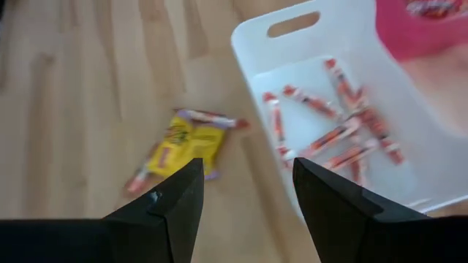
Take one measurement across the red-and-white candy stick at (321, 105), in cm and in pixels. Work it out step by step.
Actual size ≈ 6.7 cm
Edges: (285, 87), (341, 116)
Apparent size = √((341 - 285)² + (116 - 87)²) = 63 px
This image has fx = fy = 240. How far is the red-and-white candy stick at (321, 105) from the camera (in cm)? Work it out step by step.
Depth = focal length · actual size / apparent size = 240 · 6.7 / 63 = 25.5 cm
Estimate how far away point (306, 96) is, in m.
0.258
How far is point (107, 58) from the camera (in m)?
0.333
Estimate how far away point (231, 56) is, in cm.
30.9
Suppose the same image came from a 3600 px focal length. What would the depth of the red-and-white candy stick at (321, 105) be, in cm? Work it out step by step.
Depth = focal length · actual size / apparent size = 3600 · 6.7 / 63 = 382.9 cm
